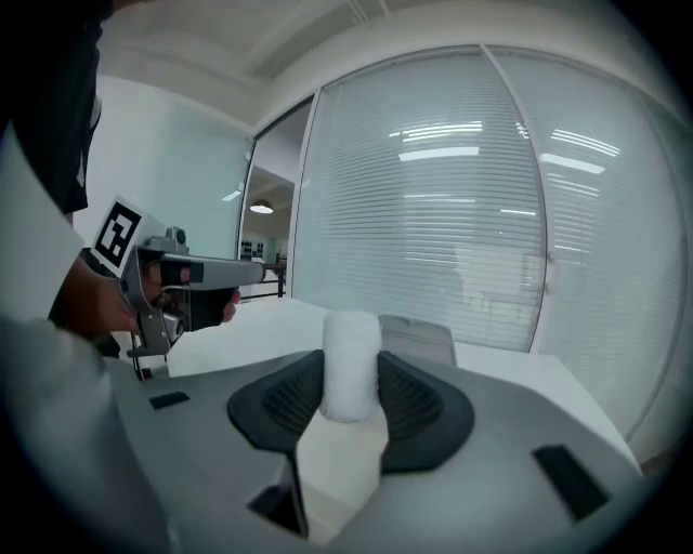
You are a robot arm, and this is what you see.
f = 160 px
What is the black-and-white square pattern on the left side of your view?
A fiducial marker tag
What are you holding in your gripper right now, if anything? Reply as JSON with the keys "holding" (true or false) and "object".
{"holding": true, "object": "white cylindrical object"}
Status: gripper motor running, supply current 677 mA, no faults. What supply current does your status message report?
The reported supply current is 677 mA.
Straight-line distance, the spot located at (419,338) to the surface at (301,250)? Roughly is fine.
701 mm.
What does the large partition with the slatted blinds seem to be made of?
It seems to be made of glass panels set in a light frame.
